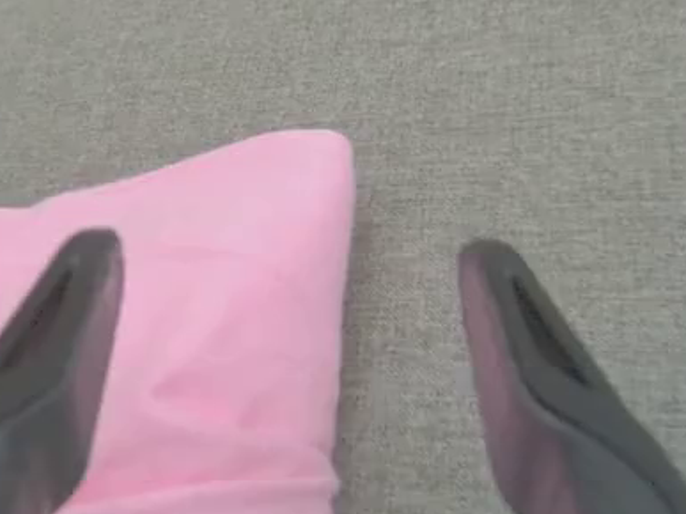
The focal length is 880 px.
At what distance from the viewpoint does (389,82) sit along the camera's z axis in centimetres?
22.3

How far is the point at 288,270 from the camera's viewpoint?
0.560ft

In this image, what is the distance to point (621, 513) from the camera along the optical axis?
7.6cm

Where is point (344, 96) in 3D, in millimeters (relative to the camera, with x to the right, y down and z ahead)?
(1, -42, 226)

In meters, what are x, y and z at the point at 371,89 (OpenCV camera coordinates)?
(0.007, -0.043, 0.224)

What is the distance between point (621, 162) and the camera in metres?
0.188

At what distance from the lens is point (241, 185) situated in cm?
18.5

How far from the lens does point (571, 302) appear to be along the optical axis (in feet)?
0.578

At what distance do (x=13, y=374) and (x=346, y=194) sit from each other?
0.374ft

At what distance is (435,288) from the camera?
0.187 meters

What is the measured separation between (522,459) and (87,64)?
0.730ft

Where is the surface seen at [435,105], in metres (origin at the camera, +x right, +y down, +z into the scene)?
(0.022, -0.037, 0.213)

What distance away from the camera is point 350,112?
0.222 metres

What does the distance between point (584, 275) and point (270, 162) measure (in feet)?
0.222

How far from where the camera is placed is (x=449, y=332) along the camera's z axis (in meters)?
0.181

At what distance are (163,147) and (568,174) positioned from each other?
0.355 feet

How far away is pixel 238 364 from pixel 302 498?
0.084 feet

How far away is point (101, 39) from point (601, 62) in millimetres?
158
